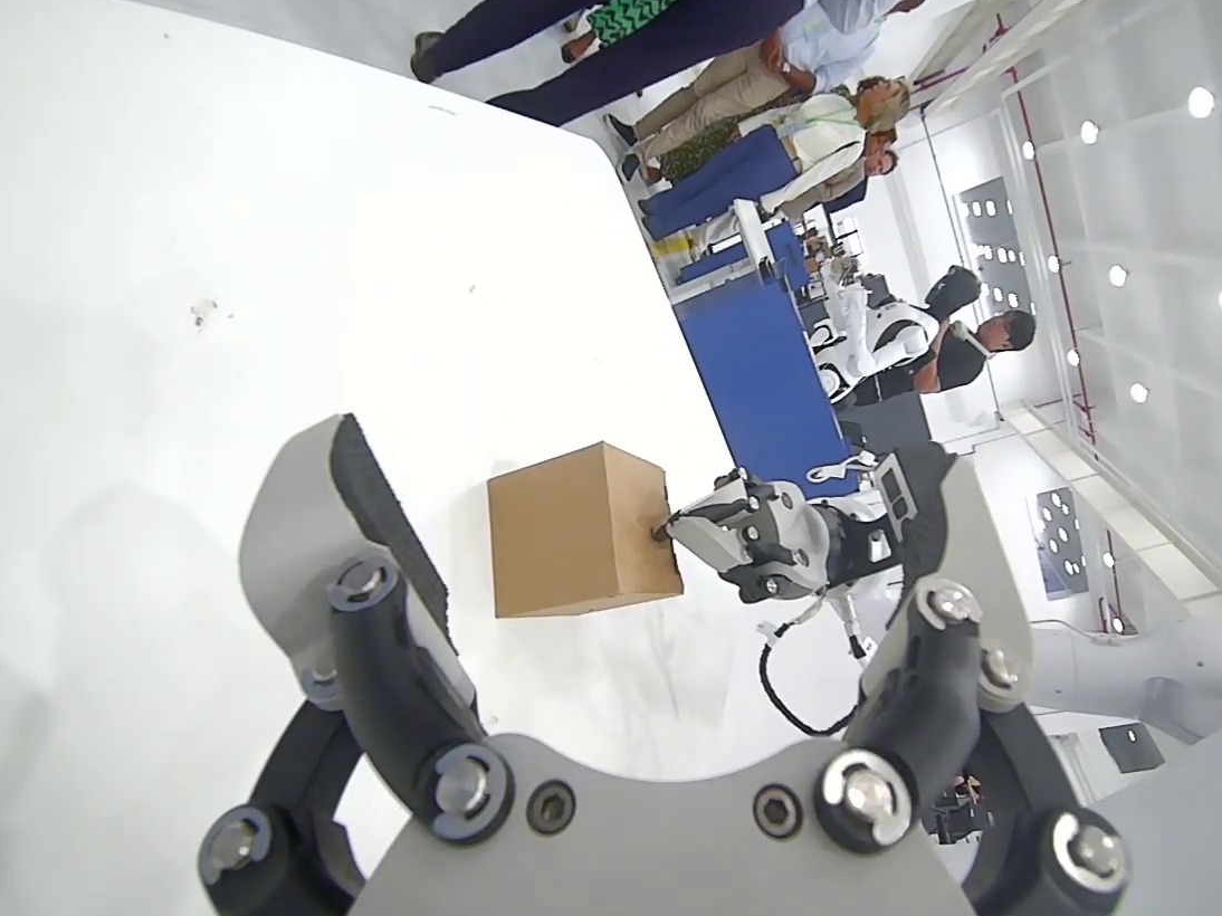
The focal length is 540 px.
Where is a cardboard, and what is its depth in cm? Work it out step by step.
Location: (571, 523)
Edge pixels: (565, 455), (591, 611)
Size in the image = √((591 − 565)² + (611 − 455)²) = 158 px
True size ≈ 8.4 cm
Depth = focal length × true size / size in the image = 540 × 8.4 / 158 = 28.7 cm
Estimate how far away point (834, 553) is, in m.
0.36
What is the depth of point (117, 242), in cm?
17.4
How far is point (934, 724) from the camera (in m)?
0.06
